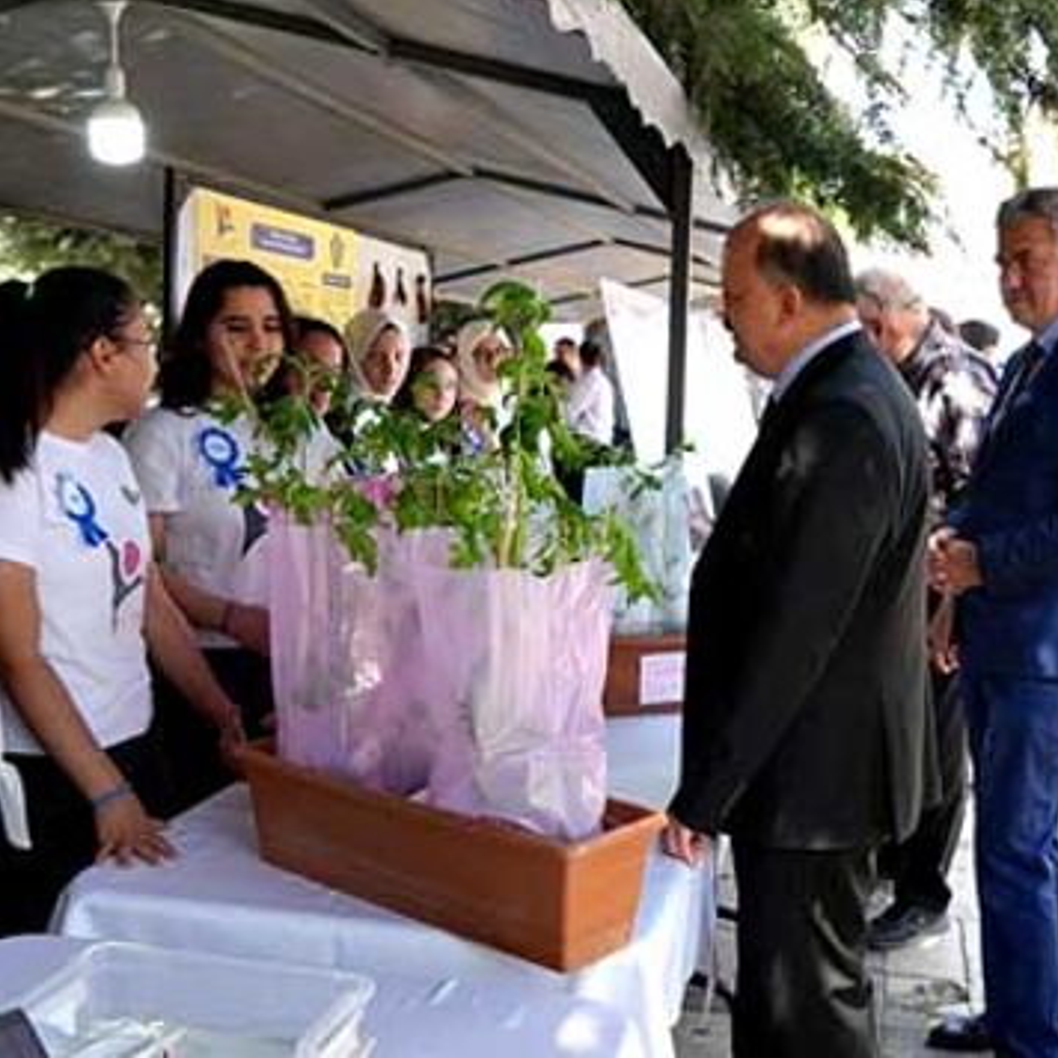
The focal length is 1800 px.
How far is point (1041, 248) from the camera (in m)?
3.733
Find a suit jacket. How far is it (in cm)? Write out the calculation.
Pixel: (812, 625)
Edge pixels: (783, 845), (848, 340)
Apparent size = sqrt((848 - 783)^2 + (845 - 340)^2) = 509 px
Real size ≈ 78.9 cm
Depth = focal length * real size / apparent size = 1800 * 78.9 / 509 = 279.0 cm
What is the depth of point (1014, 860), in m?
3.685
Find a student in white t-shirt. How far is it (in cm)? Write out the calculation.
Pixel: (66, 578)
Edge pixels: (43, 274), (43, 928)
Apparent size = 928 - 274 = 654 px
Real size ≈ 103.4 cm
Depth = focal length * real size / apparent size = 1800 * 103.4 / 654 = 284.6 cm
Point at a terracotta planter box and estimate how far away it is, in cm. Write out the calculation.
Pixel: (456, 863)
Edge pixels: (254, 812), (634, 907)
Apparent size = sqrt((634 - 254)^2 + (907 - 812)^2) = 392 px
Real size ≈ 50.0 cm
Depth = focal length * real size / apparent size = 1800 * 50.0 / 392 = 229.6 cm
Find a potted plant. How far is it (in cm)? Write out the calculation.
Pixel: (447, 664)
Edge pixels: (476, 937), (482, 301)
Apparent size = sqrt((482 - 476)^2 + (937 - 301)^2) = 636 px
Real size ≈ 82.7 cm
Depth = focal length * real size / apparent size = 1800 * 82.7 / 636 = 234.1 cm
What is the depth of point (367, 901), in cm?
240.4
